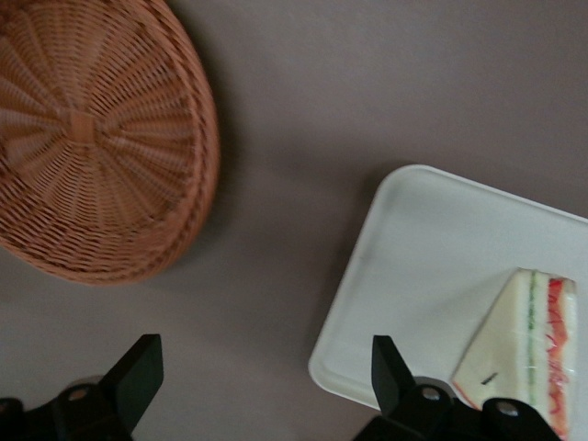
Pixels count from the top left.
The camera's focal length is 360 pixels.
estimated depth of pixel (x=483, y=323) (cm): 34.7
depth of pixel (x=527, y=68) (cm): 27.0
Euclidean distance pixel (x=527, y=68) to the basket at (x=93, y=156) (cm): 38.6
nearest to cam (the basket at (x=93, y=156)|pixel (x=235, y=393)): basket at (x=93, y=156)
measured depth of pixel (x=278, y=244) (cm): 35.7
